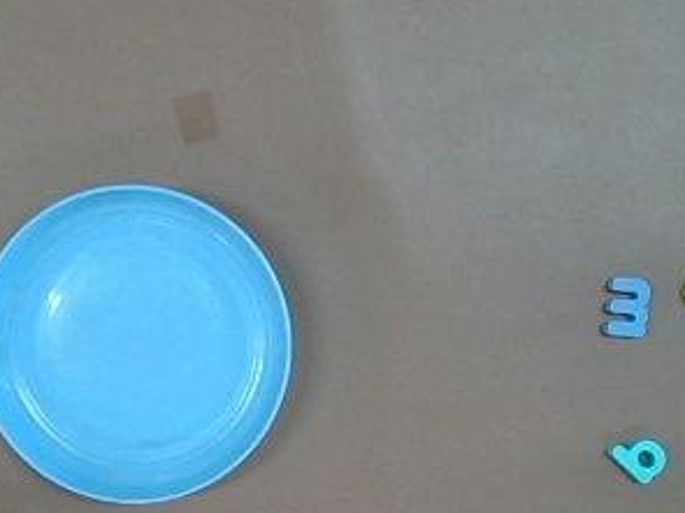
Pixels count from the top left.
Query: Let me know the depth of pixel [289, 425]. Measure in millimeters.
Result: 571 mm
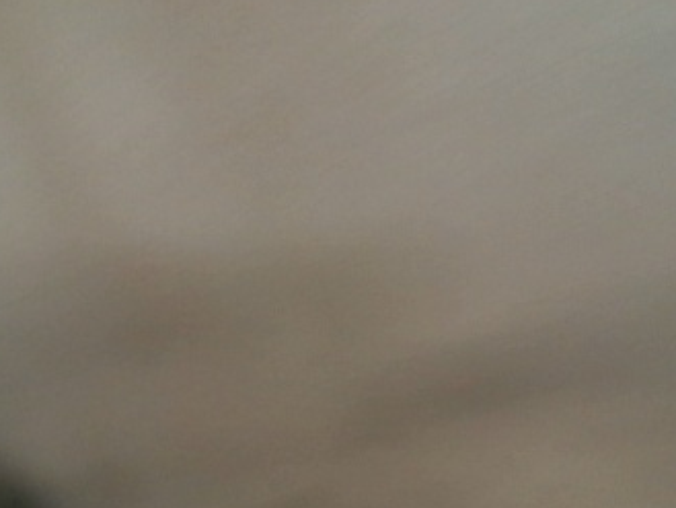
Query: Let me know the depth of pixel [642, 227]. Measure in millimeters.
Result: 243 mm
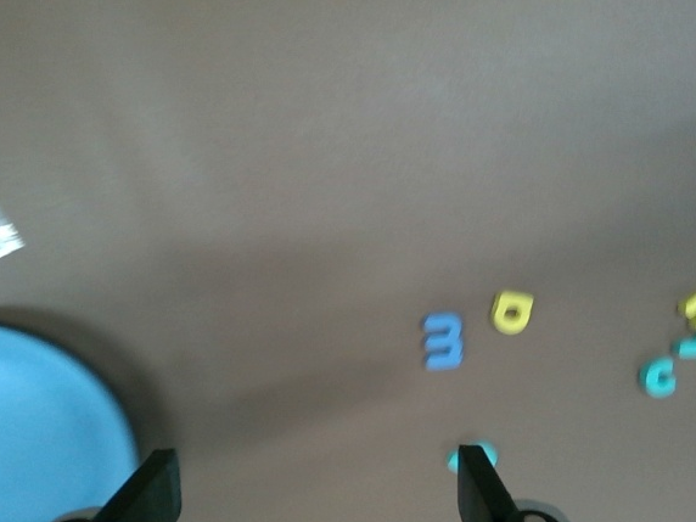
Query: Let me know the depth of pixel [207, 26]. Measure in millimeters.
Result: 282 mm
